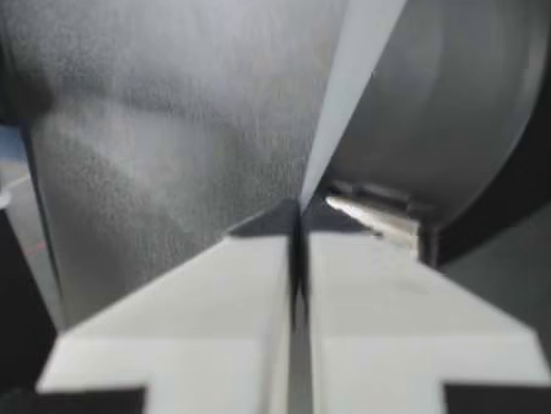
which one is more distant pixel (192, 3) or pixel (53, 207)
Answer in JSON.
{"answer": "pixel (53, 207)"}

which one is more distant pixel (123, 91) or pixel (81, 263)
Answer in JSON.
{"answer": "pixel (81, 263)"}

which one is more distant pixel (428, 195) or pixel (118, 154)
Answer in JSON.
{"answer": "pixel (118, 154)"}

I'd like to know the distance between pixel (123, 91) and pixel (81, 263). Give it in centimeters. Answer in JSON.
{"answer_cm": 12}

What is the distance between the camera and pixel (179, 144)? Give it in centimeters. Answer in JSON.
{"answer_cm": 32}

